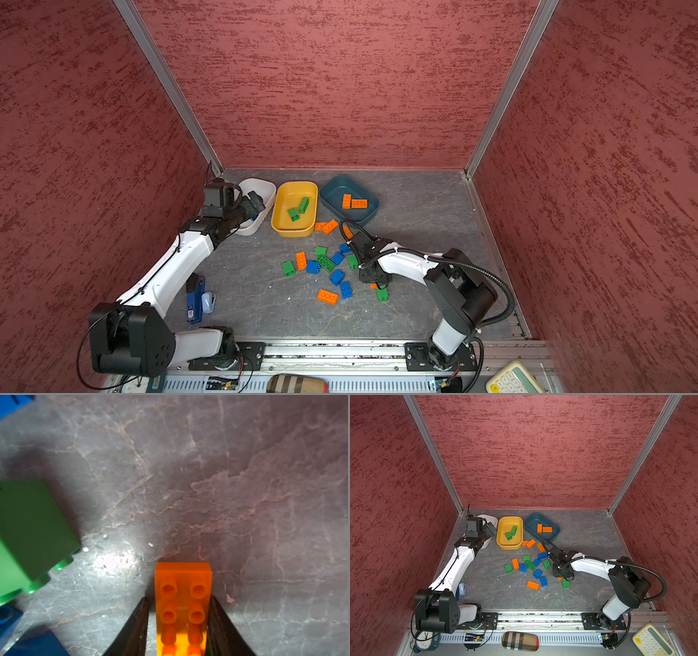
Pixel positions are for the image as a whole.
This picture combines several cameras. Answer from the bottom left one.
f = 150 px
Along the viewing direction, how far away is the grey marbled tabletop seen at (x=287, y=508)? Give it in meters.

0.080 meters

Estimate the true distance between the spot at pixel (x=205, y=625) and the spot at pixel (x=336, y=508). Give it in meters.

0.097 meters

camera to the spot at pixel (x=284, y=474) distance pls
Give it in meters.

0.075 meters

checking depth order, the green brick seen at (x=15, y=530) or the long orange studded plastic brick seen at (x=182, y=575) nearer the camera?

the green brick

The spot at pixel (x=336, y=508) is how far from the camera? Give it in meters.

0.079 meters

